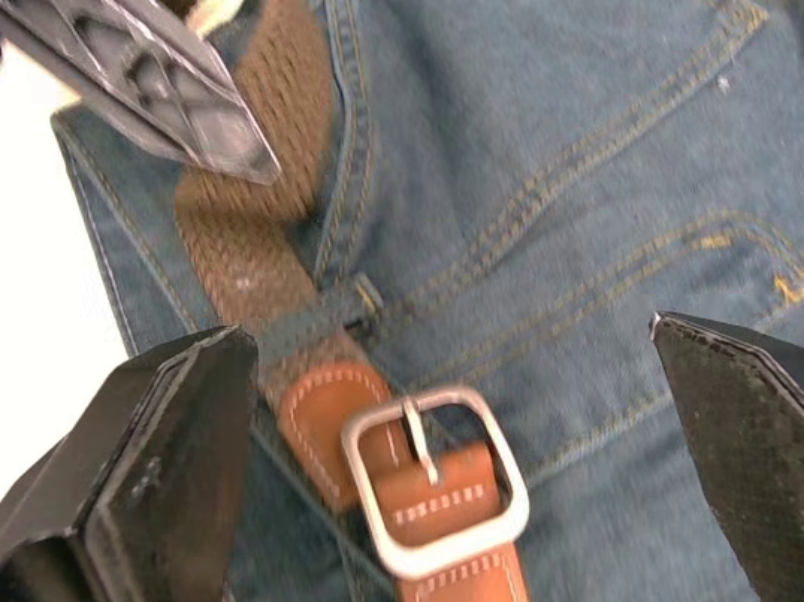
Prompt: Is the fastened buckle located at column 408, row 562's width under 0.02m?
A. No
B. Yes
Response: A

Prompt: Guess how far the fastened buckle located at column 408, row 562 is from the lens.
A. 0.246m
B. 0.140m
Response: B

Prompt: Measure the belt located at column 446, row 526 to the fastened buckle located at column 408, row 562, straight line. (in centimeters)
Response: 1.3cm

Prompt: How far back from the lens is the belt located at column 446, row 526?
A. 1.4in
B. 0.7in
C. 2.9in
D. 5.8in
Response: D

